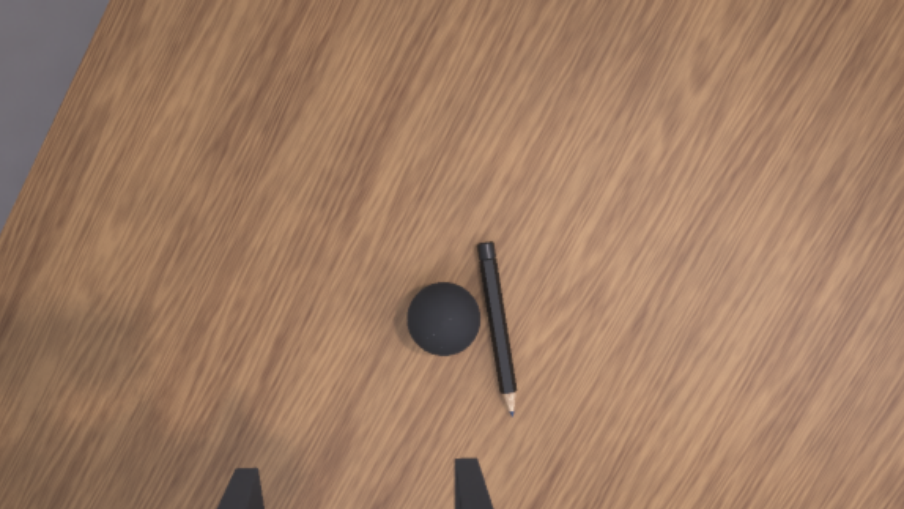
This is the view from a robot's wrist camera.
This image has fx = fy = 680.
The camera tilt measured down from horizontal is 88 deg.
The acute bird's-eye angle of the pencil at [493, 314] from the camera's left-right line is 81 deg.
